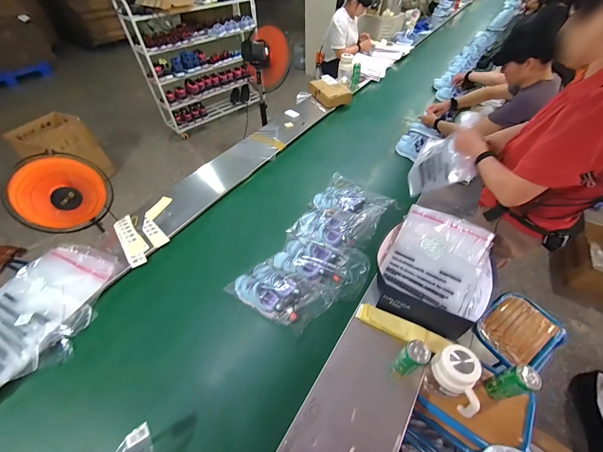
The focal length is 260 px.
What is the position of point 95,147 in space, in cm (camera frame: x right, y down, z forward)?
(-160.3, -60.8, 201.0)

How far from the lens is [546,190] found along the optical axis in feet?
2.13

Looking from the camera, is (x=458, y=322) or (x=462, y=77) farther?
(x=462, y=77)

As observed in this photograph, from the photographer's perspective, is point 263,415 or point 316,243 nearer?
point 263,415

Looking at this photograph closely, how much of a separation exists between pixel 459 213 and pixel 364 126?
87.4 cm

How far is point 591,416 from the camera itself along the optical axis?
41.57 inches

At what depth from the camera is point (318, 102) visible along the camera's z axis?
5.772 ft

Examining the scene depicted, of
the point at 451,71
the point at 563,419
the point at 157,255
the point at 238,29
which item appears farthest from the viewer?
the point at 238,29

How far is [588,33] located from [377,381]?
0.97 m

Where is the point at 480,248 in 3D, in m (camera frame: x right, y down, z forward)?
(0.579, 0.072, 0.833)

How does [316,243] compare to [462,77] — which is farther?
[462,77]

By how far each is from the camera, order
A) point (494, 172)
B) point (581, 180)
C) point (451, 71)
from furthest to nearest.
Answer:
point (451, 71) > point (494, 172) > point (581, 180)

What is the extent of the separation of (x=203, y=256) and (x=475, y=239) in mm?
1009

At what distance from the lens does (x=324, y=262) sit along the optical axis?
0.90 m

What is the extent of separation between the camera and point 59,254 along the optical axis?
3.044 feet

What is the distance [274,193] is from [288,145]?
0.34 metres

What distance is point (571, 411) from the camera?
3.636 feet

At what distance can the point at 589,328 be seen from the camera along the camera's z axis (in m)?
1.33

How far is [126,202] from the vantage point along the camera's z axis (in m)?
2.11

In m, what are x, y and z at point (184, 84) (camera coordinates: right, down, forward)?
(-1.043, -1.258, 2.293)

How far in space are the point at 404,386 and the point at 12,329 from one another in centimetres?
113.9

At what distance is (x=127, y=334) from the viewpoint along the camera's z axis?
32.65 inches

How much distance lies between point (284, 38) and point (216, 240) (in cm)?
156.1
